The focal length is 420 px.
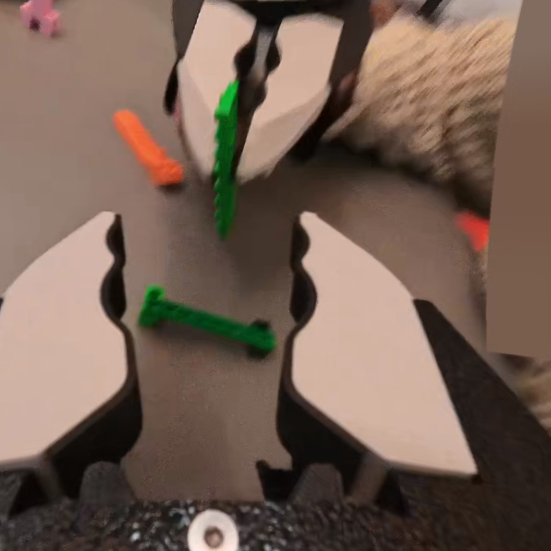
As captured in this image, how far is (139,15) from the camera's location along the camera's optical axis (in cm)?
38.5

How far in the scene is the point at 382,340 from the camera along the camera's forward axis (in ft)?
0.286

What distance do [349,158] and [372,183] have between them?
0.101 ft

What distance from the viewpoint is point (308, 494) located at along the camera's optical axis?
0.061m

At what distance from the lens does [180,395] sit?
18.0 cm

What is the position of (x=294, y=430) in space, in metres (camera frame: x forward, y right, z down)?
(0.078, 0.002, 0.027)

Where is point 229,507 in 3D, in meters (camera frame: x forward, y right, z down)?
(0.055, -0.006, 0.029)

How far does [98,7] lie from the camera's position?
0.356 metres

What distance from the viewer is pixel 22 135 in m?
0.220

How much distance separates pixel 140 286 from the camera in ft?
0.662

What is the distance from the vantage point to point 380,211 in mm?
357

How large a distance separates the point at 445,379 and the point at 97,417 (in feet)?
0.196

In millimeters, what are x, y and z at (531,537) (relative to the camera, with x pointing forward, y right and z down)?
(62, 31, 33)

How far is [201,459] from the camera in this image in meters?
0.170
